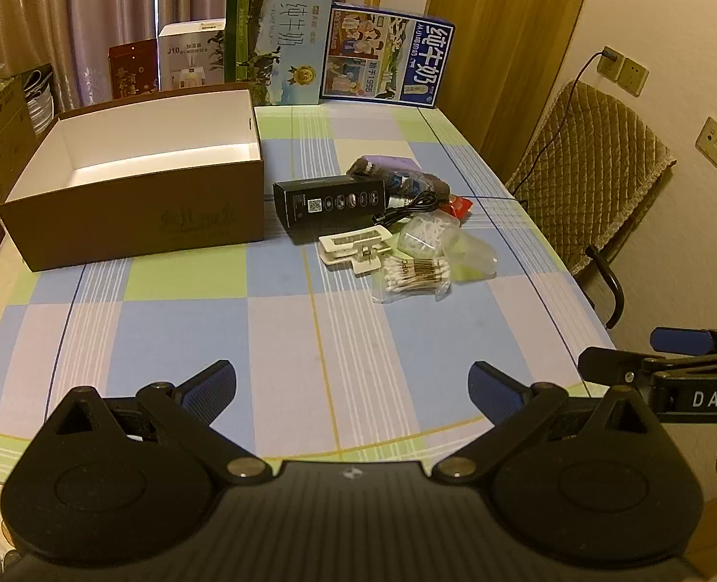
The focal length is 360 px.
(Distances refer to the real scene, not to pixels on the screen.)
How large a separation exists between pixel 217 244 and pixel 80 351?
0.686ft

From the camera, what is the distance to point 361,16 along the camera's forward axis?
58.1 cm

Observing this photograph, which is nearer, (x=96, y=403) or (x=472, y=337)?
(x=96, y=403)

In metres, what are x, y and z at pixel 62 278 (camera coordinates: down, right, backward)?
(-0.010, -0.369, -0.335)

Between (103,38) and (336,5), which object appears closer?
(336,5)

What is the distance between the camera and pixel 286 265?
0.41m

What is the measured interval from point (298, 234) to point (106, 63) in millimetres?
1542

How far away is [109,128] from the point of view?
0.43 meters

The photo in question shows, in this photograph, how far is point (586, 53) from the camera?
73.0 cm

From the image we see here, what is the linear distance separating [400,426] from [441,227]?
0.26 metres

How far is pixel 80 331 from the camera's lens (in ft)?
0.99

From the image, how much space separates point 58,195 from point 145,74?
43.4 centimetres

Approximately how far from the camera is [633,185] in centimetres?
65.9

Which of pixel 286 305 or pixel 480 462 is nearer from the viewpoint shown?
pixel 480 462

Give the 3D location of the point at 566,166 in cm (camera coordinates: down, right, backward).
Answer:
(-35.1, 60.0, -86.5)

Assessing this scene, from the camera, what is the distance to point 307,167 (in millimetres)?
544

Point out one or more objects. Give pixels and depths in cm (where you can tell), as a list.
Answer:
- white clip holder [354, 248]: 40.7 cm
- padded chair [588, 173]: 79.2 cm
- open brown box [135, 212]: 33.2 cm
- black carton [330, 205]: 41.7 cm
- black cable [410, 207]

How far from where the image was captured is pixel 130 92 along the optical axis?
1.771ft
